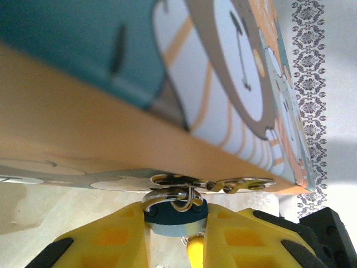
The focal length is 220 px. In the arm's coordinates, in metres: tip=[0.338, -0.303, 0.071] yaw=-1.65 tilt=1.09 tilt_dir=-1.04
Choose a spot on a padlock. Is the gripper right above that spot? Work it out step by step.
Padlock: at (175, 217)
Where the gripper would land: (95, 200)
Error right in the picture ~ -0.010 m, after correcting for the viewing angle (in raw pixels, the point is right of the landing spot)
Error up in the picture ~ 0.003 m
Picture right, in the arm's axes = (cos(yaw), sin(yaw)) = (cos(-1.65), sin(-1.65)) = (-0.079, -0.997)
Picture up, in the arm's axes = (-sin(yaw), cos(yaw)) = (0.997, -0.079)
Move = error right * picture right + error up * picture up = -0.010 * (-0.079, -0.997) + 0.003 * (0.997, -0.079) = (0.004, 0.010) m
Goal = tip + move = (0.338, -0.303) + (0.004, 0.010) = (0.342, -0.293) m
Length of the move = sqrt(0.004**2 + 0.010**2) = 0.011 m
Lined up (within 0.02 m)? 0.011 < 0.02, so yes
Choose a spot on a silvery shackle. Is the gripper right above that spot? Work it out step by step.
Silvery shackle: at (174, 196)
Where the gripper would land: (95, 200)
Error right in the picture ~ -0.013 m, after correcting for the viewing angle (in raw pixels, the point is right of the landing spot)
Error up in the picture ~ 0.011 m
Picture right, in the arm's axes = (cos(yaw), sin(yaw)) = (cos(-1.65), sin(-1.65)) = (-0.079, -0.997)
Picture up, in the arm's axes = (-sin(yaw), cos(yaw)) = (0.997, -0.079)
Move = error right * picture right + error up * picture up = -0.013 * (-0.079, -0.997) + 0.011 * (0.997, -0.079) = (0.012, 0.012) m
Goal = tip + move = (0.338, -0.303) + (0.012, 0.012) = (0.350, -0.291) m
Length of the move = sqrt(0.012**2 + 0.012**2) = 0.017 m
Lined up (within 0.02 m)? 0.017 < 0.02, so yes
